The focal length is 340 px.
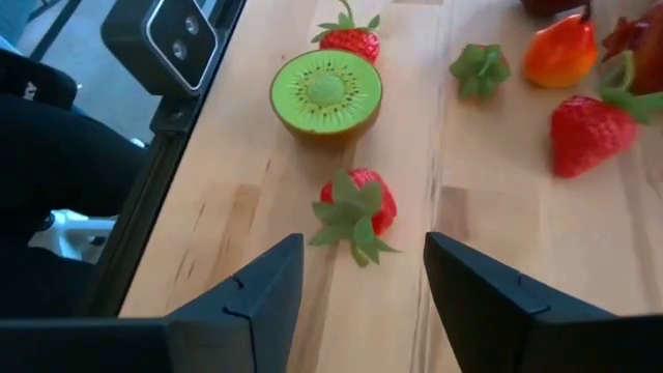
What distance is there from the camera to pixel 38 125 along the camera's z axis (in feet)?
1.515

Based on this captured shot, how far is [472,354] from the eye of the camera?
0.077m

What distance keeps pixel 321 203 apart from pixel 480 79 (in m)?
0.104

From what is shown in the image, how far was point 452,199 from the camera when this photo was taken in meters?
0.157

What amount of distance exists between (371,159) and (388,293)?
0.066 m

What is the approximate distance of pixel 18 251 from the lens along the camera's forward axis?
0.424 meters

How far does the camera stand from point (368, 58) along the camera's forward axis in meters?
0.172

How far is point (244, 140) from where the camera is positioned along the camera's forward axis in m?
0.183

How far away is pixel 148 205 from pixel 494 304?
166 mm

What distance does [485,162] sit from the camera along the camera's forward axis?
0.163 metres

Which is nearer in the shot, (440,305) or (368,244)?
(440,305)

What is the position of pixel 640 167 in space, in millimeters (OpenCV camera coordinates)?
(139, -9, 152)

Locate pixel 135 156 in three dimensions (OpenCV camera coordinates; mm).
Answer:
(-321, -47, 529)

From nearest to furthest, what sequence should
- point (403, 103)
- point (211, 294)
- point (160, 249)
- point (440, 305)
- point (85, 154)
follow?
point (211, 294)
point (440, 305)
point (160, 249)
point (403, 103)
point (85, 154)

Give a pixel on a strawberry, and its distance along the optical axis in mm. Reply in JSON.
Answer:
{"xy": [355, 207], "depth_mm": 131}

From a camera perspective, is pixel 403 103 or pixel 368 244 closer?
pixel 368 244

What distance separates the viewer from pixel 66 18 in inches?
59.46

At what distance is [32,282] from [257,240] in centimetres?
42.0
